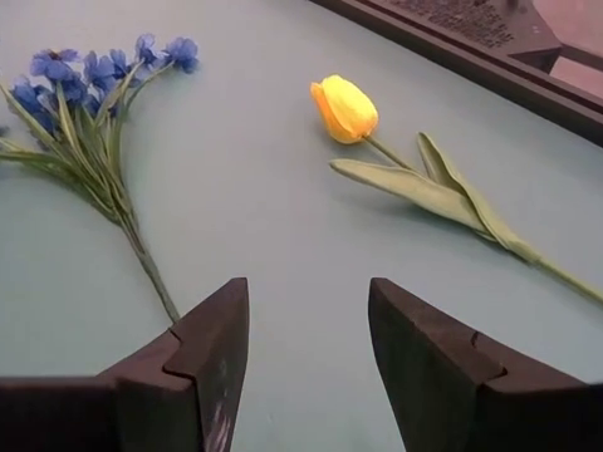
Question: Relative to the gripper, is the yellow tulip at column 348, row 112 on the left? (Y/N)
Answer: N

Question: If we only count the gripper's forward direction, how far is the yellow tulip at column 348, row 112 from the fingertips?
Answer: Depth-wise, along the approach, the yellow tulip at column 348, row 112 lies in front of the fingers by 174 millimetres.

